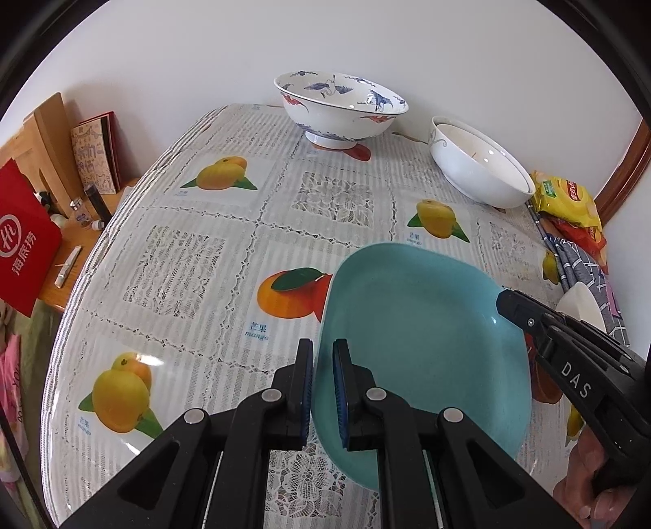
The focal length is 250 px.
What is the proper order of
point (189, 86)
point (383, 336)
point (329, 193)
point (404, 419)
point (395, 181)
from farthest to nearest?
point (189, 86), point (395, 181), point (329, 193), point (383, 336), point (404, 419)

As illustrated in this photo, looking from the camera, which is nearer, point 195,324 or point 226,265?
point 195,324

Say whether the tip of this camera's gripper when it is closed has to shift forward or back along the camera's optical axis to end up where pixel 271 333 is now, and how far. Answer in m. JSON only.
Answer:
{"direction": "forward", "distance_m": 0.043}

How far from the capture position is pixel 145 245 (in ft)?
0.620

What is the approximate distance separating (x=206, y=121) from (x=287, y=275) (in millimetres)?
324

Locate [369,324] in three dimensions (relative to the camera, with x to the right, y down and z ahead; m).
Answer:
(0.030, 0.025, 0.154)

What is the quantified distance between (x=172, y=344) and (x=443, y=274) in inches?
8.01

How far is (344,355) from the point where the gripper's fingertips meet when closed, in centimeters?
3.1

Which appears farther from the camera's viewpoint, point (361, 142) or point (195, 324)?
point (361, 142)

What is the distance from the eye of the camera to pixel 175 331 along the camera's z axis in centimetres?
15.9

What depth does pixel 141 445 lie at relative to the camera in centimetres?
11.1

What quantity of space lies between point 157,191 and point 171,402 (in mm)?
220

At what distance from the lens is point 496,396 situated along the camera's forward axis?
0.422ft

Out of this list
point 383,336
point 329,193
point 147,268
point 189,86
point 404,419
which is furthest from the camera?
point 189,86

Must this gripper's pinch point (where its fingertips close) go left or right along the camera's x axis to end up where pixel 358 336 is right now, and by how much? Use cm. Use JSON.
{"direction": "right", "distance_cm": 2.3}

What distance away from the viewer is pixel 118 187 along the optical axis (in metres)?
0.445

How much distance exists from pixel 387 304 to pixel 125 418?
0.207 m

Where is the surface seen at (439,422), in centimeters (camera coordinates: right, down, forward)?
(3.7, 4.3, 6.3)

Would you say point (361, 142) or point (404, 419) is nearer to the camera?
point (404, 419)

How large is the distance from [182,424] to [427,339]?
0.149 meters

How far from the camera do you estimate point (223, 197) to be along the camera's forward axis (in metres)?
0.229

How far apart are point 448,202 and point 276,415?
31.7 centimetres

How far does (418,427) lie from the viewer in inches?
2.55

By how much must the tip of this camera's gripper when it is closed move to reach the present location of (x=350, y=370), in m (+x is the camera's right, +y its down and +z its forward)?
(0.011, -0.002, -0.039)

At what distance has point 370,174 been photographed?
0.936 ft

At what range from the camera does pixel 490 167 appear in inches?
13.46

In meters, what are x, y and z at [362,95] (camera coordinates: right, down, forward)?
(0.065, -0.300, 0.313)
